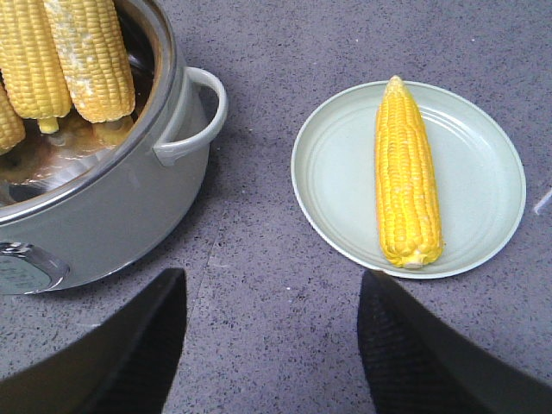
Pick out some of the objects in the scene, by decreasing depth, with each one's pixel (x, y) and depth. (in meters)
- light green plate: [480, 178]; 0.381 m
- yellow corn cob: [12, 130]; 0.340 m
- yellow corn cob: [33, 76]; 0.329 m
- yellow corn cob: [409, 220]; 0.324 m
- yellow corn cob: [87, 35]; 0.316 m
- gray metal pot: [118, 203]; 0.279 m

